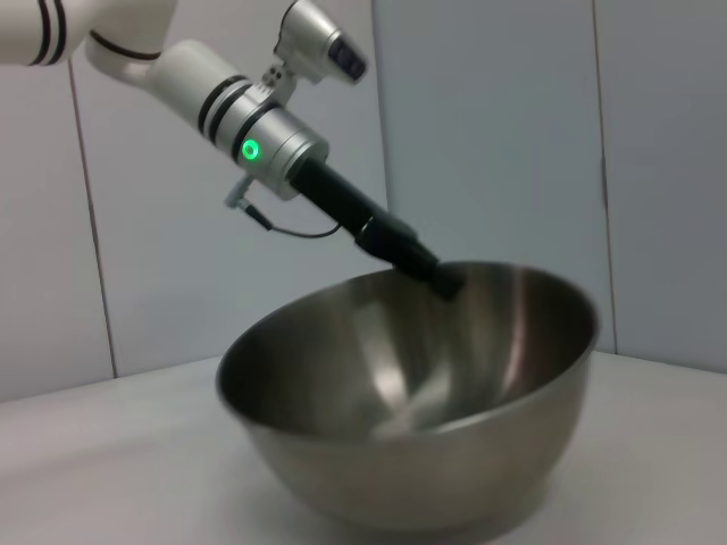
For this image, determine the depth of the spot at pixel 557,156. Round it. 73 centimetres
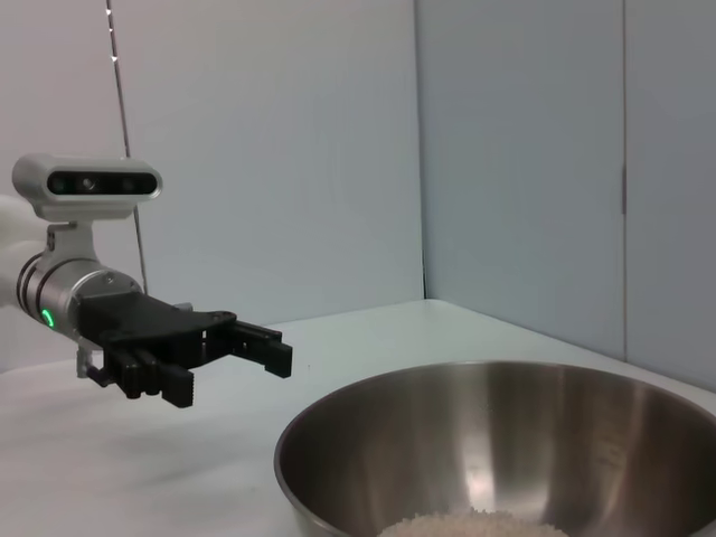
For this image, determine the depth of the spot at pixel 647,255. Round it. 66 centimetres
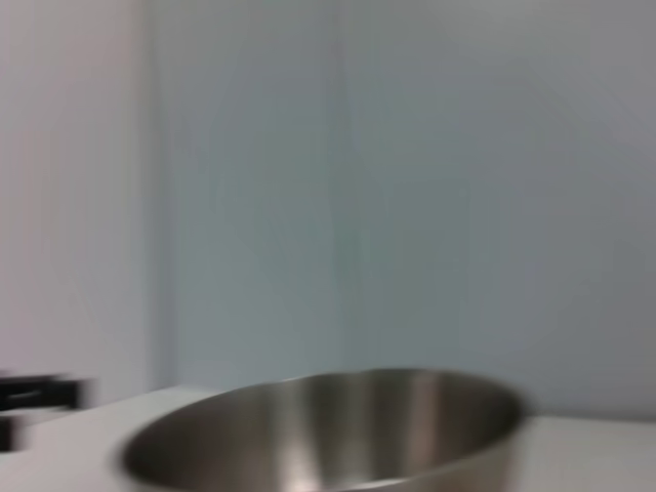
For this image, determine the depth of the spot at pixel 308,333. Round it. 77 centimetres
